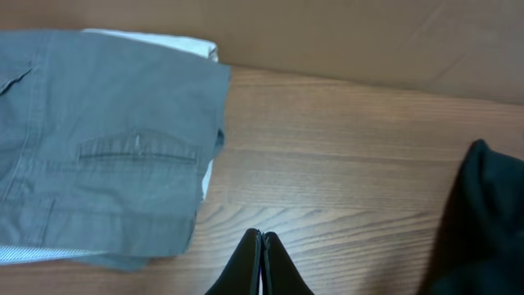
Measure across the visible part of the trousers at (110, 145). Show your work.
True span ≈ 26.2 cm
Edge pixels: (106, 264), (115, 36)
Apparent span = √((115 − 106)² + (264 − 36)²) = 228 px
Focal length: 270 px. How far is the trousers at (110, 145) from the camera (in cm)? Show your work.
Depth = focal length × true span / apparent span = 270 × 26.2 / 228 = 31.0 cm
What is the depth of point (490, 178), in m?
0.471
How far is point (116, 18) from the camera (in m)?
0.379
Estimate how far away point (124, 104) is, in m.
0.297
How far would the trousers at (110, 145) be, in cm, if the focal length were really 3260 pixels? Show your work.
Depth = focal length × true span / apparent span = 3260 × 26.2 / 228 = 374.6 cm
